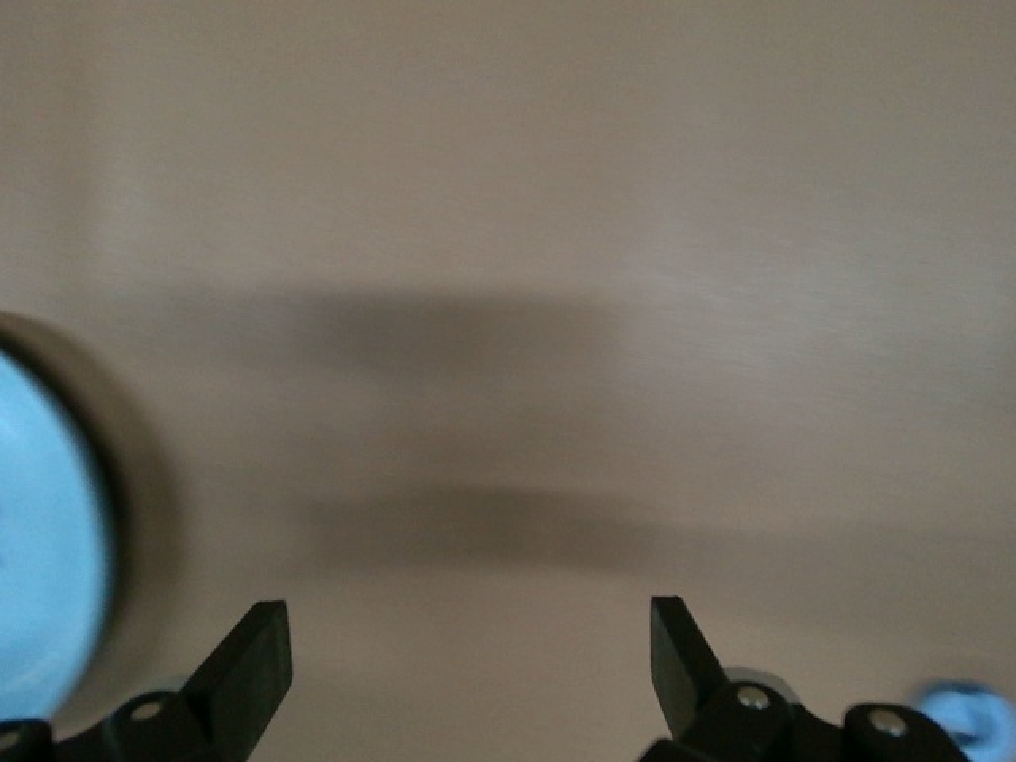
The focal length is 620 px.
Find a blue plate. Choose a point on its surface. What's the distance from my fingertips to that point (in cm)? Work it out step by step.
Where the fingertips would meet: pixel (470, 607), depth: about 16.4 cm
Blue plate: pixel (54, 511), depth: about 26.4 cm
Forward = object depth - fingertip depth = 26.4 - 16.4 = 10.0 cm
Right of the fingertips: about -18.7 cm
Down from the fingertips: about -0.4 cm
Total distance = sqrt(forward^2 + right^2 + down^2) = sqrt(10.0^2 + (-18.7)^2 + (-0.4)^2) = 21.2 cm
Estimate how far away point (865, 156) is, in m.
0.218
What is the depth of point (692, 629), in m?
0.128
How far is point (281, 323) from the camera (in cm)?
24.9
